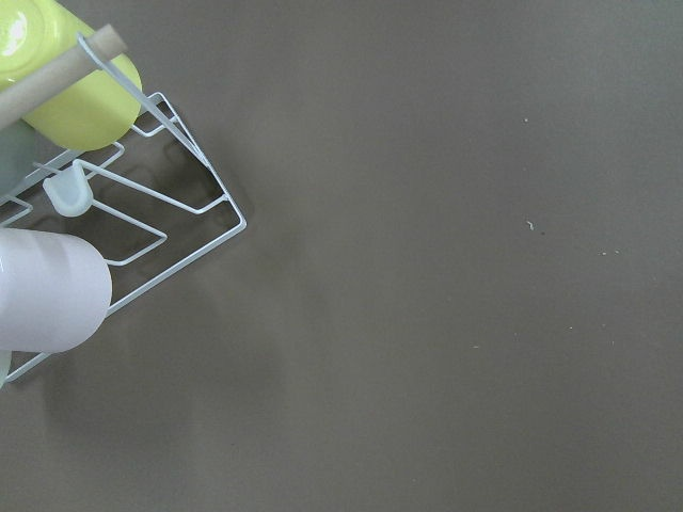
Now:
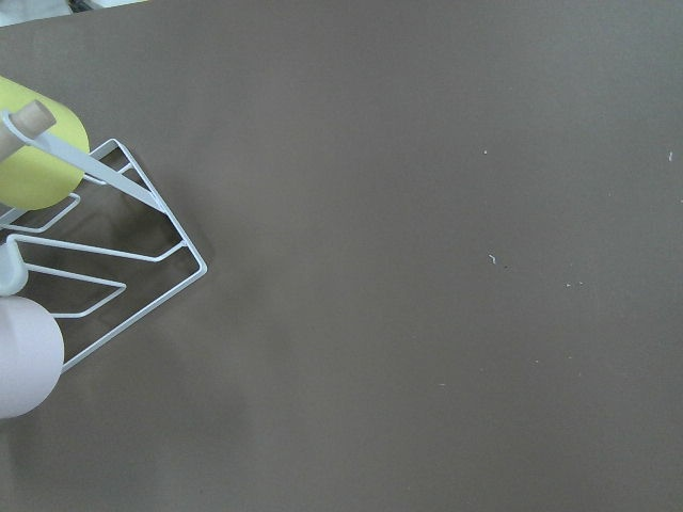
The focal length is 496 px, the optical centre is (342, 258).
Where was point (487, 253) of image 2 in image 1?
[524, 219]
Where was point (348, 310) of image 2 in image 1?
[385, 270]
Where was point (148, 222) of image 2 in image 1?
[189, 177]
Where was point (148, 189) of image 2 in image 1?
[192, 143]
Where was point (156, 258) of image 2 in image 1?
[198, 210]
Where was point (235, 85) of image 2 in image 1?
[280, 46]
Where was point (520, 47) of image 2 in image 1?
[563, 19]
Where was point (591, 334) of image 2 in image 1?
[626, 303]
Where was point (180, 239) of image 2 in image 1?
[222, 193]
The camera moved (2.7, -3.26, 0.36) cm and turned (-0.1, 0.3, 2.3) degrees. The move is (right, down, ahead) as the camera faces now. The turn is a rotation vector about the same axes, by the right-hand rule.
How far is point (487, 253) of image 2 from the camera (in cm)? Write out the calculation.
Match in image 1: (524, 219)
Lens distortion: small
With the camera's turn undone = (524, 219) rotated by (0.1, -0.3, -2.3) degrees = (519, 211)
Parallax in y = 211 - 253 = -42 px
Pixels from centre = 211 - 258 = -47 px
Depth = (focal length * move down - pixels from centre * move ahead) / parallax = (496 * (-3.26) - (-47) * 0.36) / (-42) = (-1616.96 - (-16.92)) / (-42) = -1600.04 / (-42) = 38.1 cm
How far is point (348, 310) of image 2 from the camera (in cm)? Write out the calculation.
Match in image 1: (385, 270)
Lens distortion: small
With the camera's turn undone = (385, 270) rotated by (0.1, -0.3, -2.3) degrees = (383, 267)
Parallax in y = 267 - 310 = -43 px
Pixels from centre = 267 - 258 = 9 px
Depth = (focal length * move down - pixels from centre * move ahead) / parallax = (496 * (-3.26) - 9 * 0.36) / (-43) = (-1616.96 - 3.24) / (-43) = -1620.2 / (-43) = 37.7 cm
